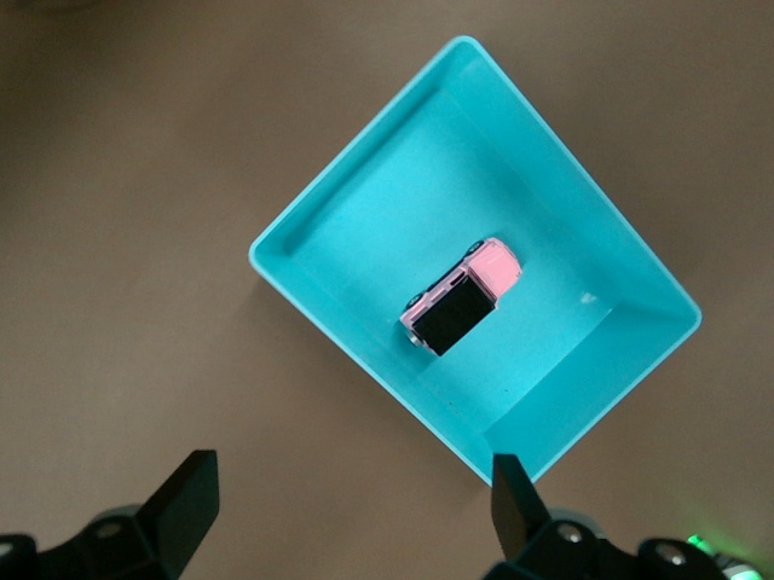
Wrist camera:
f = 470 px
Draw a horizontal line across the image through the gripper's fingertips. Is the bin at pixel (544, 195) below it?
No.
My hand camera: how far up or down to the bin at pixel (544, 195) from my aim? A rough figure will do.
Estimate: 0.12 metres up.
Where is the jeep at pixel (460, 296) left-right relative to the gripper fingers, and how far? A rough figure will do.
0.08 metres to the right.
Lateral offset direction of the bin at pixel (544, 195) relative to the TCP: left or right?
The bin at pixel (544, 195)? right.
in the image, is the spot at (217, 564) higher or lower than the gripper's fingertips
In the image, the spot at (217, 564) appears lower than the gripper's fingertips.
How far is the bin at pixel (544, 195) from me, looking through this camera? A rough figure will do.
0.46 metres from the camera.
